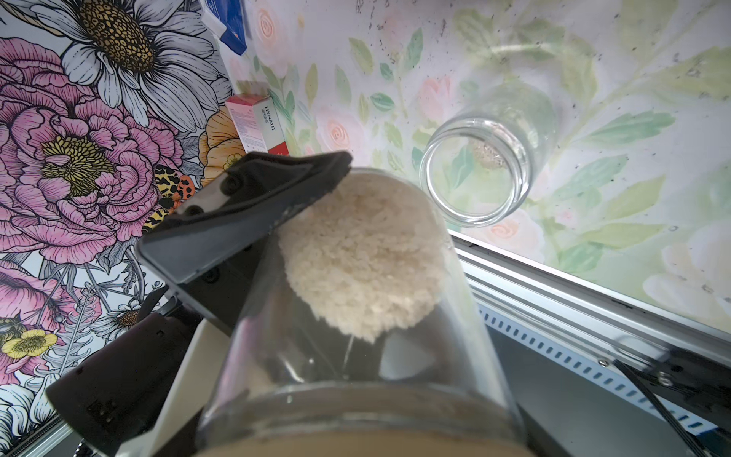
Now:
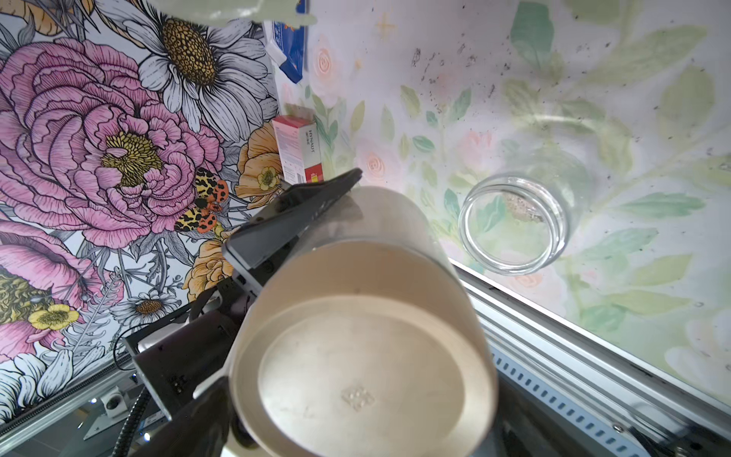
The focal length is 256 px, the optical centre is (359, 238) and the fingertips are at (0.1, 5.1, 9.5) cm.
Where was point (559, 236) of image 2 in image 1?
[522, 178]
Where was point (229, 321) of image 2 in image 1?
[175, 323]
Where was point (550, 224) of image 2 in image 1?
[511, 166]
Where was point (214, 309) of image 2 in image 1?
[166, 311]
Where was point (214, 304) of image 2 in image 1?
[168, 306]
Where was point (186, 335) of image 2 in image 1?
[117, 349]
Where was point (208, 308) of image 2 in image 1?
[160, 311]
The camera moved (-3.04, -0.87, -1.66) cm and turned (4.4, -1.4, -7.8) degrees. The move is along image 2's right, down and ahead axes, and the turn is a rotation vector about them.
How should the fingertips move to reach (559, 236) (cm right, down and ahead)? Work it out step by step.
Match in image 1: (522, 178)
Lens distortion: small
Corrected for the turn = (522, 178) rotated by (-4.4, 1.4, 7.8) degrees = (534, 221)
Disparity in x = 534 - 559 = -25 px
Pixels from centre = 534 - 359 = 175 px
Depth = (focal length * move right - pixels from centre * move ahead) / disparity = (256 * (-3.04) - 175 * (-1.66)) / (-25) = (-778.24 - (-290.5)) / (-25) = -487.74 / (-25) = 19.5 cm
Right of the camera = (x - centre x) * depth / focal length = (559 - 359) * 19.5 / 256 = 15.2 cm
Down from the camera = (y - centre y) * depth / focal length = (236 - 238) * 19.5 / 256 = -0.2 cm
From the fingertips = (right, down, depth) - fingertips = (15.2, -0.2, 19.5) - (0.1, 5.1, 9.5) = (15.1, -5.3, 10.0) cm
Between the fingers? no
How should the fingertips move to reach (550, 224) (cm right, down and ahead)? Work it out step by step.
Match in image 1: (511, 166)
Lens distortion: small
Corrected for the turn = (511, 166) rotated by (-4.4, 1.4, 7.8) degrees = (524, 207)
Disparity in x = 524 - 550 = -26 px
Pixels from centre = 524 - 359 = 165 px
Depth = (focal length * move right - pixels from centre * move ahead) / disparity = (256 * (-3.04) - 165 * (-1.66)) / (-26) = (-778.24 - (-273.9)) / (-26) = -504.34 / (-26) = 19.4 cm
Right of the camera = (x - centre x) * depth / focal length = (550 - 359) * 19.4 / 256 = 14.5 cm
Down from the camera = (y - centre y) * depth / focal length = (224 - 238) * 19.4 / 256 = -1.1 cm
From the fingertips = (right, down, depth) - fingertips = (14.5, -1.1, 19.4) - (0.1, 5.1, 9.5) = (14.4, -6.2, 9.9) cm
Between the fingers? no
